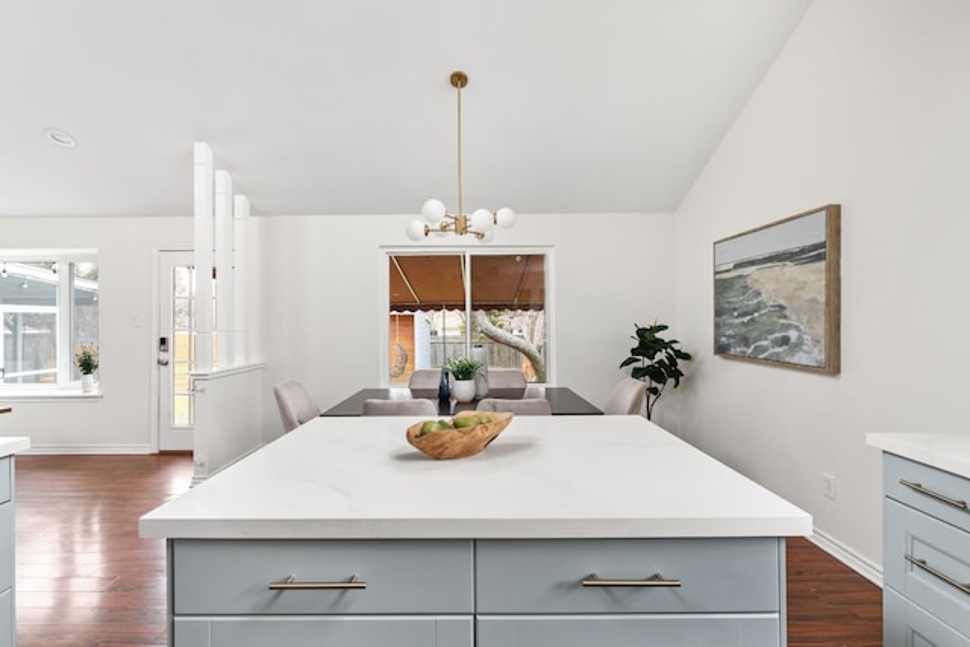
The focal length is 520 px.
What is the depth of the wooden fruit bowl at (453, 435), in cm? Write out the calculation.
Edges: (406, 441), (513, 417)
Physical size ≈ 25.3 cm
Size in the image = sqrt((513 - 406)^2 + (441 - 417)^2) = 110 px
Depth = focal length * physical size / size in the image = 520 * 25.3 / 110 = 119.6 cm
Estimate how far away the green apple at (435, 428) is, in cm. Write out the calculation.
Edges: (418, 433), (453, 425)
Physical size ≈ 8.5 cm
Size in the image = sqrt((453 - 418)^2 + (433 - 425)^2) = 36 px
Depth = focal length * physical size / size in the image = 520 * 8.5 / 36 = 122.8 cm
